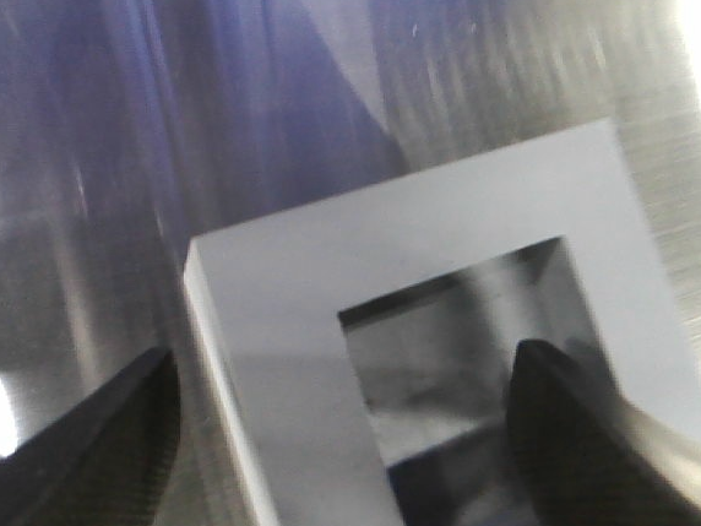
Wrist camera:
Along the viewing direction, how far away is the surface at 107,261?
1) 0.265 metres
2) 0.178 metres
2
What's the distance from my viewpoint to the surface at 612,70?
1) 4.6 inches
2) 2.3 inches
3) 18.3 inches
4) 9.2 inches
4
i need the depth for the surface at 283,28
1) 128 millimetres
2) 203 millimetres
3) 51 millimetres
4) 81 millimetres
2
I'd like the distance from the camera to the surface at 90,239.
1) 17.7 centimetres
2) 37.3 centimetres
1
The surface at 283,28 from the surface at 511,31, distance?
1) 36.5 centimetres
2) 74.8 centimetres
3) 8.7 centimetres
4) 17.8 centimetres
3
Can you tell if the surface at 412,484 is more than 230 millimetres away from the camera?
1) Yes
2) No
2
